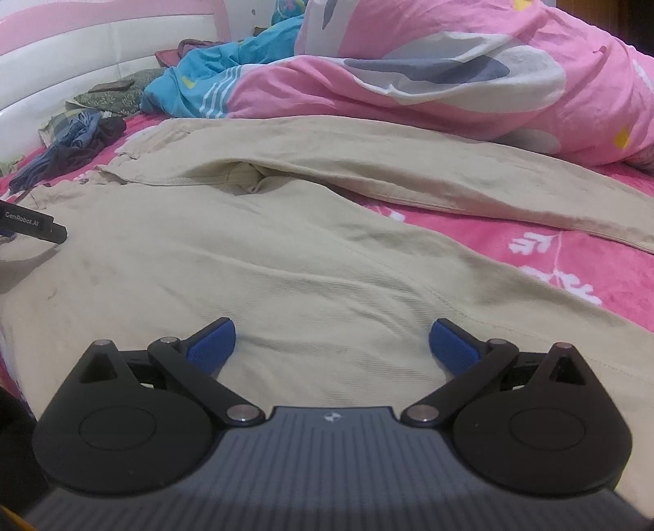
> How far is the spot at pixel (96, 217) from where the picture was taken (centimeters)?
23.1 centimeters.
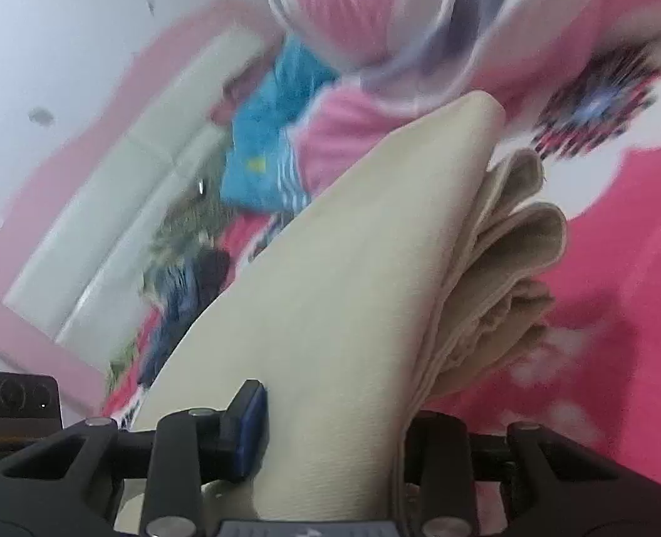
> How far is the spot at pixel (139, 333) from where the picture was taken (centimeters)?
121.7 centimeters.
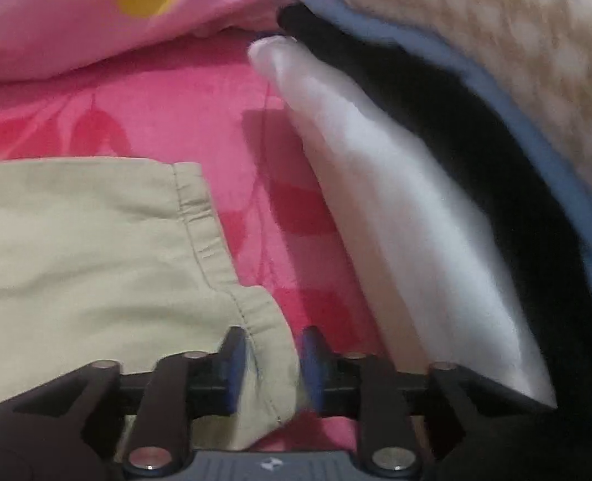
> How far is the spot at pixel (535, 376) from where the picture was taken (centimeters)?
8.6 centimeters.
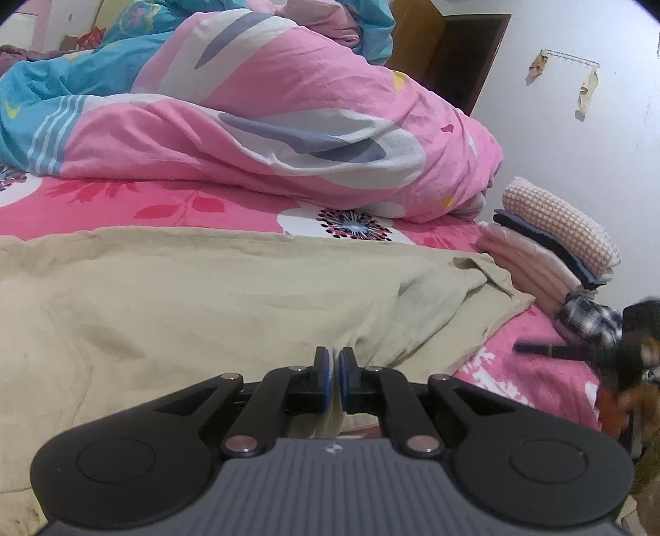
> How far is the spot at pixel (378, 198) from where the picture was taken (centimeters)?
51.3 centimeters.
